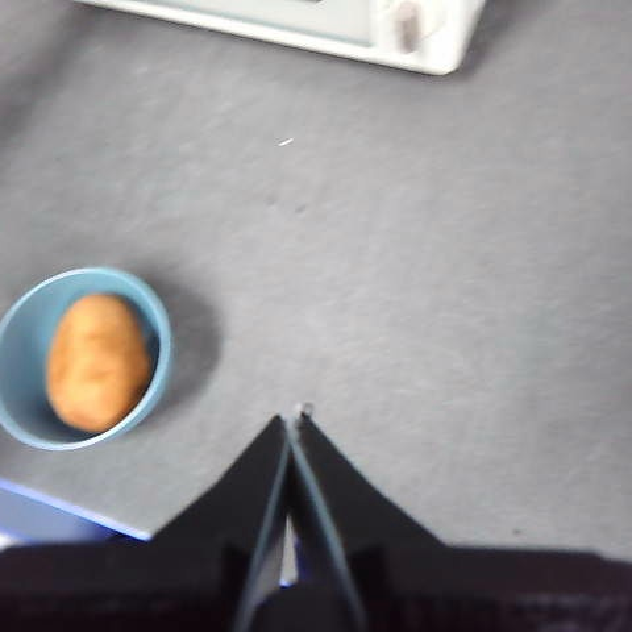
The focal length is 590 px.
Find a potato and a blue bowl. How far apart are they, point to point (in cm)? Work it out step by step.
Potato: pixel (98, 358), depth ~ 38.6 cm
Blue bowl: pixel (13, 369), depth ~ 40.6 cm
Gap across the image ~ 6.4 cm
Depth gap = 40.6 - 38.6 = 2.0 cm
Total distance = sqrt(gap across the image**2 + depth gap**2) = sqrt(6.4**2 + 2.0**2) = 6.7 cm
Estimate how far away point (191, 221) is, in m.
0.477
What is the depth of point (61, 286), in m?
0.416
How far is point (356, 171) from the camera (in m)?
0.472
